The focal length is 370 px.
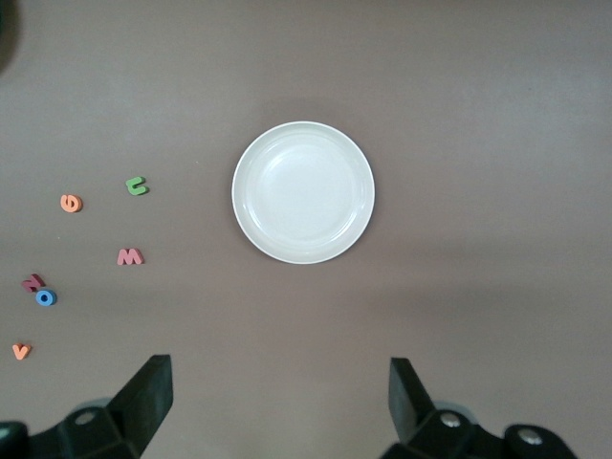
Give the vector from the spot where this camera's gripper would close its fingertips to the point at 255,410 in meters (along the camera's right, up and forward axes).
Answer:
(-0.075, -0.235, 0.440)

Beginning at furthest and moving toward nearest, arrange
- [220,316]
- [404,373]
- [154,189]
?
[220,316] > [154,189] > [404,373]

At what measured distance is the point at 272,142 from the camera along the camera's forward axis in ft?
1.685

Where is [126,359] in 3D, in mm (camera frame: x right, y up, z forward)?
(-291, -205, 587)

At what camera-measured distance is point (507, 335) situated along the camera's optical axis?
57.7 cm

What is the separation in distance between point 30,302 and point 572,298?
84.0cm

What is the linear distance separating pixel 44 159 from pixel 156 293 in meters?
0.251

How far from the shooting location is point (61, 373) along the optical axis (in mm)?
591

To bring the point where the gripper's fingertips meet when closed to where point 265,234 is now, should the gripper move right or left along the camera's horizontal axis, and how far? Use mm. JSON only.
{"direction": "left", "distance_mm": 52}

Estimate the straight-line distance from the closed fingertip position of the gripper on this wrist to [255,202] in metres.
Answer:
0.389

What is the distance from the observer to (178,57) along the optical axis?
50.5cm

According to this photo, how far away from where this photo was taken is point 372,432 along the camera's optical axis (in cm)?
61.0

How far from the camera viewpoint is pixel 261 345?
1.910 feet

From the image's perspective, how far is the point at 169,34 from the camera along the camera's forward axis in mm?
500

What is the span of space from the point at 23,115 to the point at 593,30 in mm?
799

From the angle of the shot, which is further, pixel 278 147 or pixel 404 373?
pixel 278 147

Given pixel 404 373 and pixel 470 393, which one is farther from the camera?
pixel 470 393

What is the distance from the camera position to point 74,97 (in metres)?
0.514

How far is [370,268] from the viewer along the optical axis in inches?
21.99

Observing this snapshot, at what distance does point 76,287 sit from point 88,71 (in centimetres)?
31.8

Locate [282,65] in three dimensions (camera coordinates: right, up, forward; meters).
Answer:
(-0.036, 0.228, 0.508)

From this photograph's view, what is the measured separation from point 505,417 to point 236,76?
26.65 inches

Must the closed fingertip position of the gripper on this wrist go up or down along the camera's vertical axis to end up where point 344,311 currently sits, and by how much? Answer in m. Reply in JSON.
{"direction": "down", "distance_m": 0.064}

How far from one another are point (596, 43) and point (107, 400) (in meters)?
0.905

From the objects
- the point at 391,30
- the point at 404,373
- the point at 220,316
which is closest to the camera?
the point at 404,373

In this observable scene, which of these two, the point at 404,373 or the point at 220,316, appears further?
the point at 220,316

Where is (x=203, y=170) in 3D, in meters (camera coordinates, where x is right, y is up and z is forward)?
(-0.152, 0.087, 0.533)
